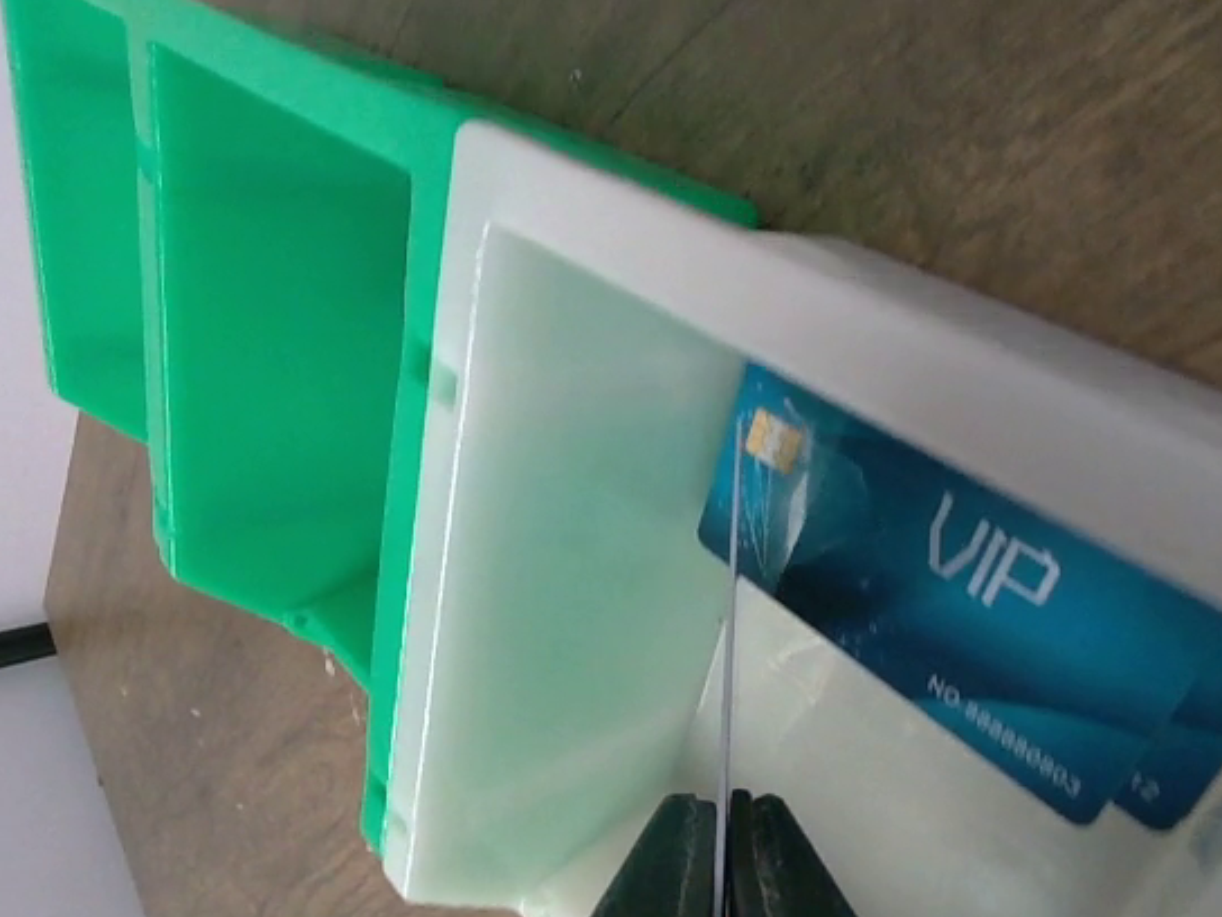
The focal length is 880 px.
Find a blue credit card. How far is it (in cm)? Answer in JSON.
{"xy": [1059, 657], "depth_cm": 12.8}
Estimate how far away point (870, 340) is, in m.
0.077
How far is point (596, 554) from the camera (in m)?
0.159
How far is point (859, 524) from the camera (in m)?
0.147
